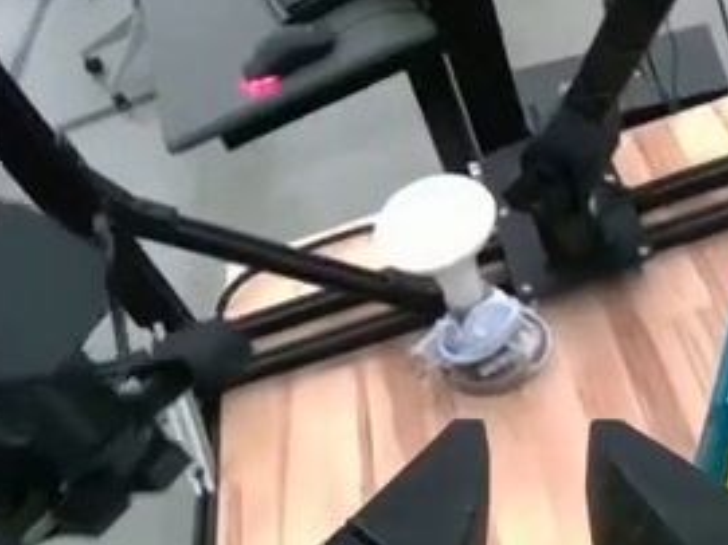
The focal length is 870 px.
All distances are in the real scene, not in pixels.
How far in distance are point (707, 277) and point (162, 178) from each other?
2205mm

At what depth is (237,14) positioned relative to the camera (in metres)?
1.258

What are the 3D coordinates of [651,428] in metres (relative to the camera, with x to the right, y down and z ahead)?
(0.223, 0.121, 0.652)

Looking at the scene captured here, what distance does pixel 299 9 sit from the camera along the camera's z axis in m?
1.160

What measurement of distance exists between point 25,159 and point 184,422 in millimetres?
257

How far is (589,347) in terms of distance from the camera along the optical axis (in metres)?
0.727

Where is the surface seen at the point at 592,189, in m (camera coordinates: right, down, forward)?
(0.190, -0.069, 0.708)

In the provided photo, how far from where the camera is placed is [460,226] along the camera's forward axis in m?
0.639

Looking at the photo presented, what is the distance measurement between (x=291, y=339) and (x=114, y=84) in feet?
8.676

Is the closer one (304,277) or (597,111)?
(597,111)

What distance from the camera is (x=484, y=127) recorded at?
1.199 metres

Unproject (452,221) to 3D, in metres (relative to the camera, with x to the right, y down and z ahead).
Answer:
(0.067, -0.037, 0.645)

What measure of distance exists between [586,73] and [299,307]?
14.85 inches

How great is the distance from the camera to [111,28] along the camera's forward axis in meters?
3.567

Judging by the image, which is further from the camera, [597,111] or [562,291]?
[562,291]

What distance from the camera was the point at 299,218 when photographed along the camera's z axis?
2.342 m

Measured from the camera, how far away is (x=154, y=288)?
2.498 feet

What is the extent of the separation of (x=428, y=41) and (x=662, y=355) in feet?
1.763

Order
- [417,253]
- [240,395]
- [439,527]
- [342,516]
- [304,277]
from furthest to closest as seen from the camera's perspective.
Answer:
[240,395], [304,277], [342,516], [417,253], [439,527]

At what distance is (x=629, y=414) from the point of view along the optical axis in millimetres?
667

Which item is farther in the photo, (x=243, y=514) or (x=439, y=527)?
(x=243, y=514)

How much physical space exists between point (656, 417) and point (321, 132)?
6.682 ft

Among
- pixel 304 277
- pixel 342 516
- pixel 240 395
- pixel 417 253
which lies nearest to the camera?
pixel 417 253
